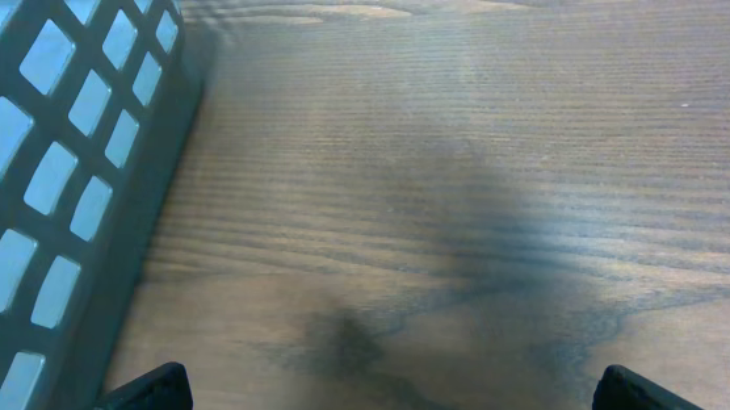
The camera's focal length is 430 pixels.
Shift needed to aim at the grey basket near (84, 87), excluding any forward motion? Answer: 11.7 centimeters left; 5.2 centimeters up
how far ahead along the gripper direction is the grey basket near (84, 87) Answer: 10.1 centimeters
